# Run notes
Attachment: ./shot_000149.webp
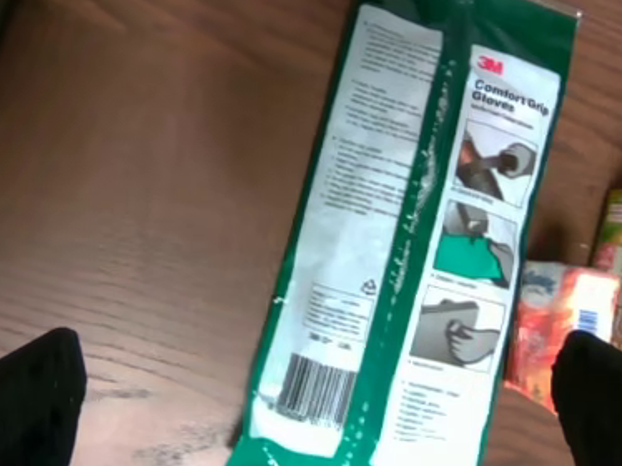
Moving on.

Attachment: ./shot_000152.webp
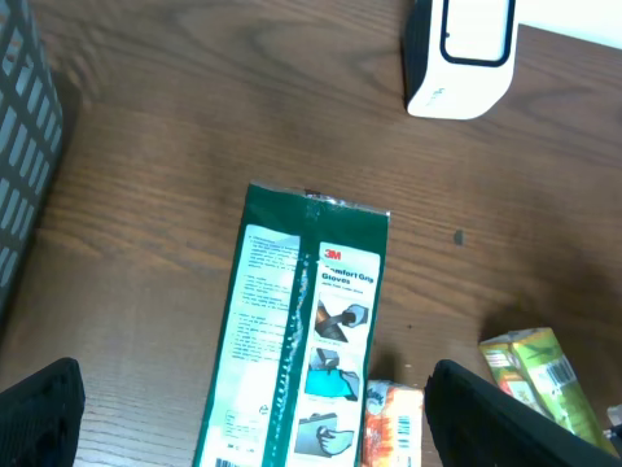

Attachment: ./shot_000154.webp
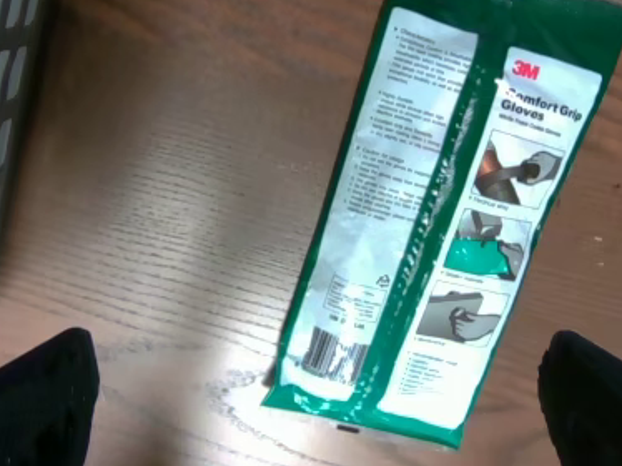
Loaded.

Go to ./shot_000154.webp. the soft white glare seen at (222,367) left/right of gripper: left
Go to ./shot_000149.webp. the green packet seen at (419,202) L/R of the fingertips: right
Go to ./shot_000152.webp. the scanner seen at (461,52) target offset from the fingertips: right 0.195 meters / up 0.053 meters / forward 0.351 meters
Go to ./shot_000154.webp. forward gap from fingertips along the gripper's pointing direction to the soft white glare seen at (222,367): 0.191 meters
